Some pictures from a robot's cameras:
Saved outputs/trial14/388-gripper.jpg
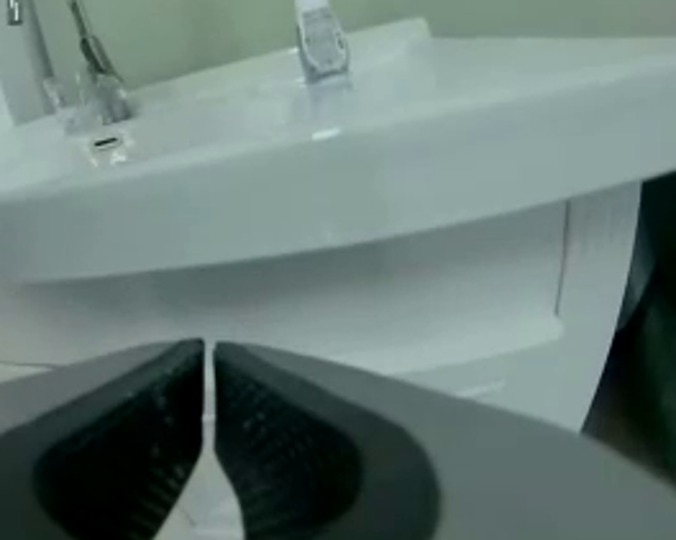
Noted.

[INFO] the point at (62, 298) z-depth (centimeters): 19.8
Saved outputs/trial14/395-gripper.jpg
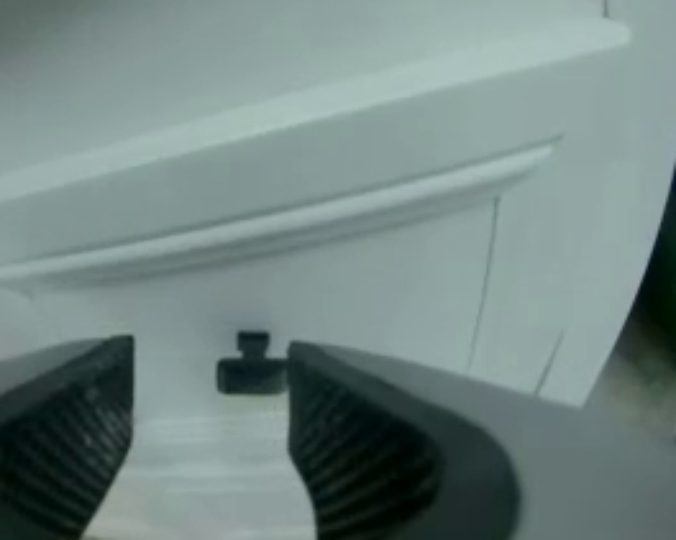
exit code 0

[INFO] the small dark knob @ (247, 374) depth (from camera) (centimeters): 17.5
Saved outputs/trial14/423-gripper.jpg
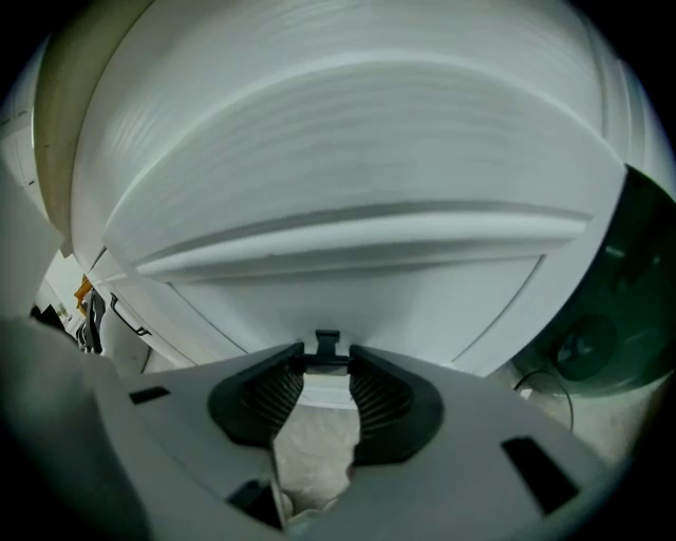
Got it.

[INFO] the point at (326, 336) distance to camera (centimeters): 11.5
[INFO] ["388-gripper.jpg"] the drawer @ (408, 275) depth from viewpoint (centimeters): 21.4
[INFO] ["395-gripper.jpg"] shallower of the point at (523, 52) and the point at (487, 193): point at (523, 52)
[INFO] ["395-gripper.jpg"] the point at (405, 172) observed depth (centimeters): 13.0
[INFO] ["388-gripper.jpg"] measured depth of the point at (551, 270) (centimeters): 22.6
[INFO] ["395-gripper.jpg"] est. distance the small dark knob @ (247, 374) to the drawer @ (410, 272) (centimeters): 8.3
